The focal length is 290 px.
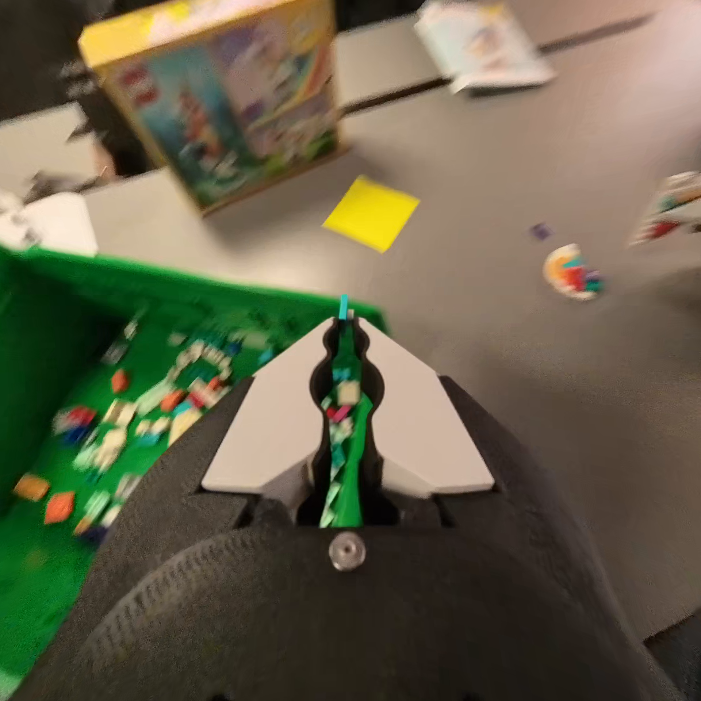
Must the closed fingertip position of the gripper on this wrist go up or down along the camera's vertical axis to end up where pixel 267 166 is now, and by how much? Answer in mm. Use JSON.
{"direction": "up", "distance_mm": 189}

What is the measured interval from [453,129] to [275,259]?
0.29 metres

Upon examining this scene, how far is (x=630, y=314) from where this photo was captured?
280mm

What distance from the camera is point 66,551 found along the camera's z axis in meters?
0.21

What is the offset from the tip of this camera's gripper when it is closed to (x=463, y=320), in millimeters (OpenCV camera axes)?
(110, -14, 133)

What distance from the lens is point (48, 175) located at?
0.36m

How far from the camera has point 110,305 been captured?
263 millimetres

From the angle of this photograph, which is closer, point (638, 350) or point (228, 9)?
point (228, 9)

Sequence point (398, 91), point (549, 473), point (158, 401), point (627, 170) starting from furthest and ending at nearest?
point (398, 91)
point (627, 170)
point (158, 401)
point (549, 473)

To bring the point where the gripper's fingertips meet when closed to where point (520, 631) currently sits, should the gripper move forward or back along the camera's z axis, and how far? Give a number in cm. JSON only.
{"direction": "back", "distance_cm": 11.0}

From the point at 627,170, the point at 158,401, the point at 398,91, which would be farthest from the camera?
the point at 398,91

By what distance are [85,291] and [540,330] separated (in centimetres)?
40.2

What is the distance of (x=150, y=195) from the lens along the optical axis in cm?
35.0

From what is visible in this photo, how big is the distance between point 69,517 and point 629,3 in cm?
96.5

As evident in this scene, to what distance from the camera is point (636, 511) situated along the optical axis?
226 millimetres

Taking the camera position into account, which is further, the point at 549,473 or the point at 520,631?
the point at 549,473

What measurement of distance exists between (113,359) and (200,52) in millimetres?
265

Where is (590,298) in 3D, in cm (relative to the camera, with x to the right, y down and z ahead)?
(23.4, -5.0, 28.7)

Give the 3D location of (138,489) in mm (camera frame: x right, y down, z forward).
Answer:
(-45, 30, 63)

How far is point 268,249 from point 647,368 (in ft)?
1.25

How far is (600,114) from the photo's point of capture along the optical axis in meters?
0.38

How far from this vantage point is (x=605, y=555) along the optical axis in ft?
0.71

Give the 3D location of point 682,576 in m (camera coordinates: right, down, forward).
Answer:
(0.238, 0.162, 0.211)

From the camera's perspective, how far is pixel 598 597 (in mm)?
48

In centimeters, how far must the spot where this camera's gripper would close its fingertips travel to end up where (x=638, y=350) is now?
28.7

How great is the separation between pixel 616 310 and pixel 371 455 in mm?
332

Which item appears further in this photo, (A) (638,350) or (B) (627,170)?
(B) (627,170)
